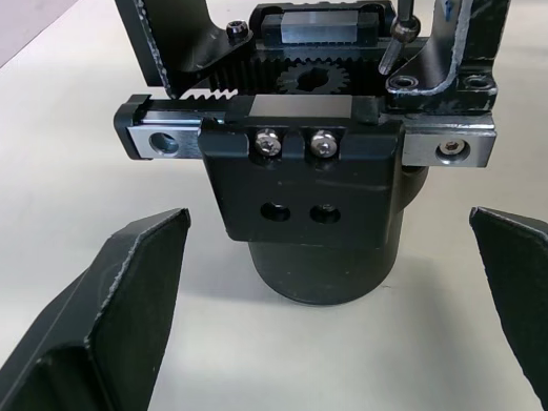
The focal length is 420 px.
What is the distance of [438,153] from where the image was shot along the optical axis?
8.0 centimetres

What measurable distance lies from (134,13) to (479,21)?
6.1 centimetres

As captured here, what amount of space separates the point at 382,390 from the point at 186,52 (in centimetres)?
9.0

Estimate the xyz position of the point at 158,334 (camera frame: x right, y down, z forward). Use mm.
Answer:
(-22, 25, 82)

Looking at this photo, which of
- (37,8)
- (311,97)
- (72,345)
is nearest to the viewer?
(72,345)

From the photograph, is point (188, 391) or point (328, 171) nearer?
point (328, 171)

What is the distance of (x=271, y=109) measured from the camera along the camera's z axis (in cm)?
7.9

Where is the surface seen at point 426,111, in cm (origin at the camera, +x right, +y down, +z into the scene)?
(2.9, -1.8, 7.8)

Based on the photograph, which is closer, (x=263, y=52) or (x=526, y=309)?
(x=526, y=309)

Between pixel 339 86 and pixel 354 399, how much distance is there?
2.86 inches

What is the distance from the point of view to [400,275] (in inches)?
4.64

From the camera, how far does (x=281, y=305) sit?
0.387 feet

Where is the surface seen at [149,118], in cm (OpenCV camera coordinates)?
(-2.7, -1.9, 9.0)

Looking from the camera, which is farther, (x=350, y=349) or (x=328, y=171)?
(x=350, y=349)

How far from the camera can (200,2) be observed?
0.10 metres

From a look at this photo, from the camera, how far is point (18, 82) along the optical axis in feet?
0.74

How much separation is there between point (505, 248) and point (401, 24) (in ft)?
0.16

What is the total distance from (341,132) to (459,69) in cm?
2.4

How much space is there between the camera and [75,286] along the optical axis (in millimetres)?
68

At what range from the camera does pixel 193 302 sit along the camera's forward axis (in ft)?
0.40

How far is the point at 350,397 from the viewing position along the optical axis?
9.8 cm

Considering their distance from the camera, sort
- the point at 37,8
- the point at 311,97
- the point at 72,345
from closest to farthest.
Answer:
1. the point at 72,345
2. the point at 311,97
3. the point at 37,8

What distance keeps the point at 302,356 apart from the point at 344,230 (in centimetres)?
4.0
